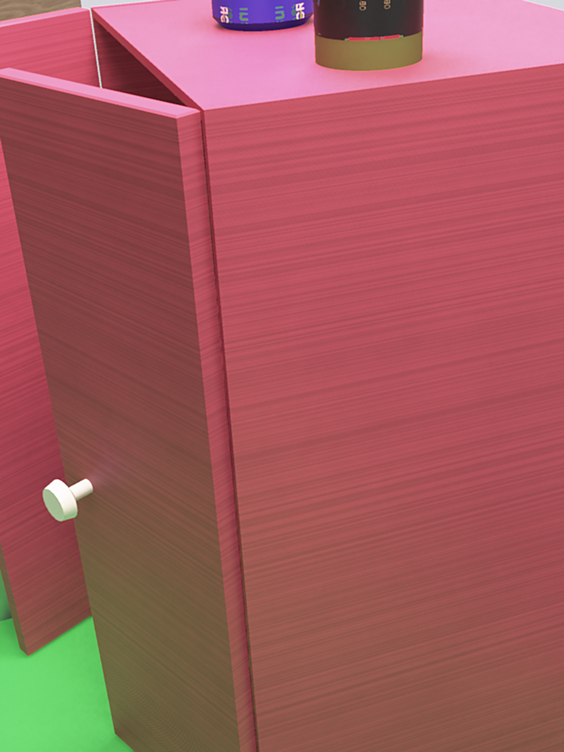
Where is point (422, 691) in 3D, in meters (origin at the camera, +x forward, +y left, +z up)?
(0.680, -0.098, -0.221)

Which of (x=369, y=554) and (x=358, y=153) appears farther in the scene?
(x=369, y=554)

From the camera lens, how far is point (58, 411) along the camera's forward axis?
2.108ft

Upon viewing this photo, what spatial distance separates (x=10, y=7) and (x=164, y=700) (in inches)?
219.16

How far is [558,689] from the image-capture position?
2.395ft

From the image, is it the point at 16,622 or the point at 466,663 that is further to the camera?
the point at 16,622

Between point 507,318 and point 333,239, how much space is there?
0.123m

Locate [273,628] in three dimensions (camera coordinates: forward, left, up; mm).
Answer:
(606, 5, -157)

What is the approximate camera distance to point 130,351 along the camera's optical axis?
54.6 centimetres

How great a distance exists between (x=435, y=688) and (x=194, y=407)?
30.3 cm

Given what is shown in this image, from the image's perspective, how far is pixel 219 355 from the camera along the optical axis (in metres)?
0.508

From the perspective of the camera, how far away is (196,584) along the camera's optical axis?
598mm

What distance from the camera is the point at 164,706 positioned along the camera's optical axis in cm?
70.7

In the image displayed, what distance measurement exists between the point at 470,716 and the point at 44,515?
391 millimetres

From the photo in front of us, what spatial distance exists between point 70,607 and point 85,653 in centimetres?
4.4

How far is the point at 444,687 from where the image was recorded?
0.686m

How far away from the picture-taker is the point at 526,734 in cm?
74.3

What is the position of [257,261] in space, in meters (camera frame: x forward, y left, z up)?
(0.486, 0.012, 0.057)

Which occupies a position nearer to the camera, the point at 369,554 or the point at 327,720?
the point at 369,554

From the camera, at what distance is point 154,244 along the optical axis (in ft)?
1.603

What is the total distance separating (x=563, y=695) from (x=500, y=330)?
33.5 centimetres

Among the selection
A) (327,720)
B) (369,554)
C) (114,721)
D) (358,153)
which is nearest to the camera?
(358,153)

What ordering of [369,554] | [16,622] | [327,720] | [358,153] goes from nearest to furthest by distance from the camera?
[358,153]
[369,554]
[327,720]
[16,622]
